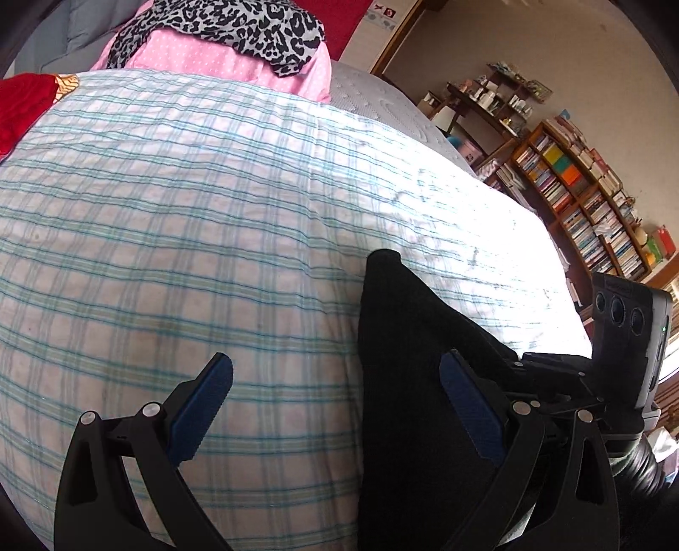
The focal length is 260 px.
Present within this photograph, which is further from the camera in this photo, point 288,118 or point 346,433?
point 288,118

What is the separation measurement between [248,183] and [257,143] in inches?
2.98

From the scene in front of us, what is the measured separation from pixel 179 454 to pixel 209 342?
0.105 m

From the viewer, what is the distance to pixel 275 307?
187 mm

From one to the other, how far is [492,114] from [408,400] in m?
3.184

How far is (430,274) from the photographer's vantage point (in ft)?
0.973

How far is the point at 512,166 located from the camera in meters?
1.963

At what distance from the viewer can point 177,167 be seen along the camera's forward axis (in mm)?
211

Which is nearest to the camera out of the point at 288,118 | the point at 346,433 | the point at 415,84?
the point at 346,433

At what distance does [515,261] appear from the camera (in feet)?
1.494

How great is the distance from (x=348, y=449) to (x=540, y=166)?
2.692 meters

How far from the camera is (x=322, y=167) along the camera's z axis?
1.029 feet

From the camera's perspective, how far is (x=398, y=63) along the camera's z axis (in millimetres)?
3774

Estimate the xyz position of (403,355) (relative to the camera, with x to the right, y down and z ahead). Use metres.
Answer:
(0.044, 0.051, 0.166)

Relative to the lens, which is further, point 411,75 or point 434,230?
point 411,75

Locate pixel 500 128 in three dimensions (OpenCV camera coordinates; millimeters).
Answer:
(1593, -1472, 1867)

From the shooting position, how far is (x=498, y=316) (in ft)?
1.032

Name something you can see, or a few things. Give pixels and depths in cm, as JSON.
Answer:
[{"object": "bed", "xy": [212, 237], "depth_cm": 19.1}]
